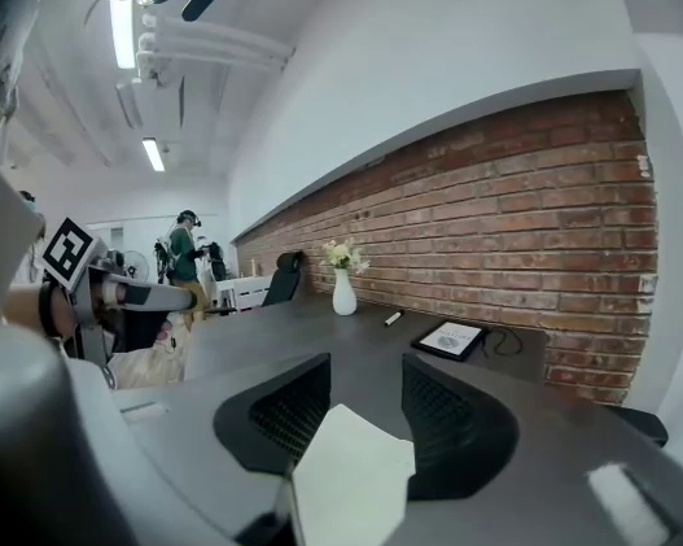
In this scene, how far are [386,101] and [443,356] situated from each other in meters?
0.87

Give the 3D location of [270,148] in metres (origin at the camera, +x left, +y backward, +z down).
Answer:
(0.698, -1.609, -1.156)

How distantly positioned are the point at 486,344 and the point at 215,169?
5635 mm

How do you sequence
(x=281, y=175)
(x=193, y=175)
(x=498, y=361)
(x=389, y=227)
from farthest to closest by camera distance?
(x=193, y=175) → (x=281, y=175) → (x=389, y=227) → (x=498, y=361)

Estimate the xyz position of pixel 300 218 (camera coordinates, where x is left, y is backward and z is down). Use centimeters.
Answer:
(34.0, -153.6, -43.5)

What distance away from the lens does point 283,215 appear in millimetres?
1829

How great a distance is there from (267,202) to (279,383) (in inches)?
76.40

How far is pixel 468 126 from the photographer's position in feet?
1.56

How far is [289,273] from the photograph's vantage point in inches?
57.44

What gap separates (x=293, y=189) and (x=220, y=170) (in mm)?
4329

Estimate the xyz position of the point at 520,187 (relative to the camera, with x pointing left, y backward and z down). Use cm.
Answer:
(-52.0, -40.2, -24.9)

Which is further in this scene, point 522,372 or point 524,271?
point 524,271

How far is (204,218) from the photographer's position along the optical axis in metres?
4.12

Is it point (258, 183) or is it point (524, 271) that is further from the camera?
point (258, 183)

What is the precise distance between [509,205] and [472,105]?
0.32m

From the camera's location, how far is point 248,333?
0.74m

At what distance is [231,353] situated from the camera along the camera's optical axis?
588 mm

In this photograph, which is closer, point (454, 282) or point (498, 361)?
point (498, 361)

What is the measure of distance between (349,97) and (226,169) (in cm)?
475.0

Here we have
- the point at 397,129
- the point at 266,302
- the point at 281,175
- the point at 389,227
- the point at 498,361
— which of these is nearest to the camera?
the point at 498,361

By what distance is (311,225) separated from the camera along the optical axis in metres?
1.40

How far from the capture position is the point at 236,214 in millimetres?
3259

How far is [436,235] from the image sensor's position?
0.66m
